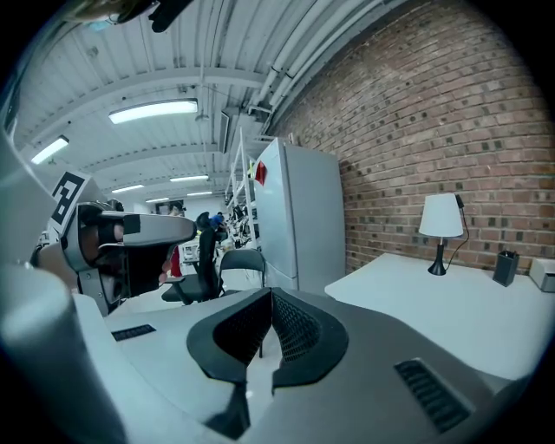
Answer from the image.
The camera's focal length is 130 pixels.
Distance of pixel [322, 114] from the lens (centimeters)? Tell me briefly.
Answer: Looking through the camera, pixel [322, 114] is about 99.0 centimeters away.
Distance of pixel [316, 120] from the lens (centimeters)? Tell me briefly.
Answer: Looking through the camera, pixel [316, 120] is about 106.2 centimeters away.
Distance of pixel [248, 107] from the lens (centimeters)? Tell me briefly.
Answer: Looking through the camera, pixel [248, 107] is about 144.5 centimeters away.
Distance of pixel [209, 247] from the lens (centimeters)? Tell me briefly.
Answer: Looking through the camera, pixel [209, 247] is about 107.5 centimeters away.
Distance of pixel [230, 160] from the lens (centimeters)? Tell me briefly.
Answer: Looking through the camera, pixel [230, 160] is about 335.0 centimeters away.
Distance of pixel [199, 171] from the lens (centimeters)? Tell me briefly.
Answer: Looking through the camera, pixel [199, 171] is about 353.1 centimeters away.
